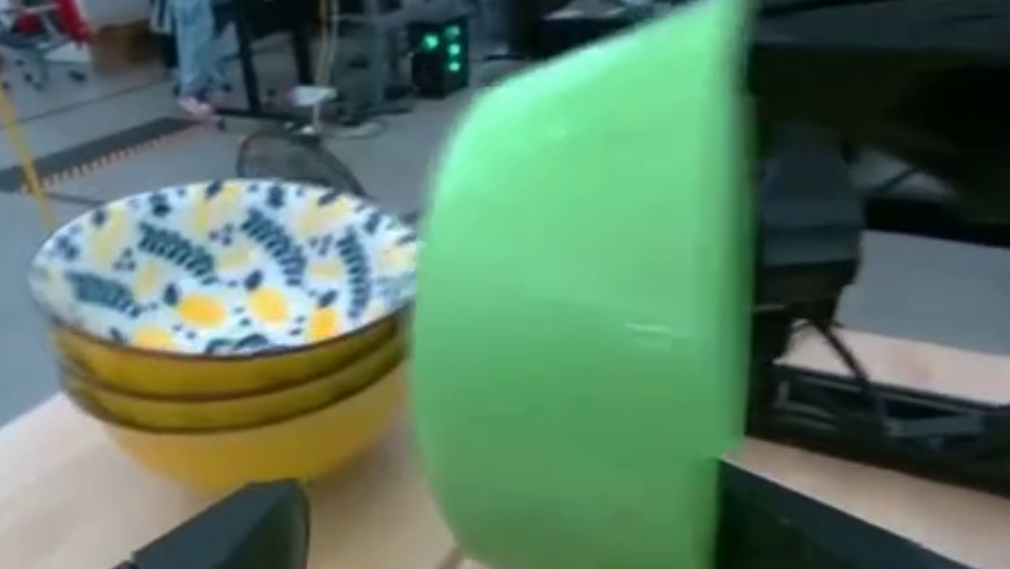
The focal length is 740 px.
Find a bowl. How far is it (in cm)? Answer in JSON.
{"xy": [296, 449], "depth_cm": 21.0}
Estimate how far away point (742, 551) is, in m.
0.090
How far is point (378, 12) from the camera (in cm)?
427.0
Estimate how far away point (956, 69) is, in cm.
13.7
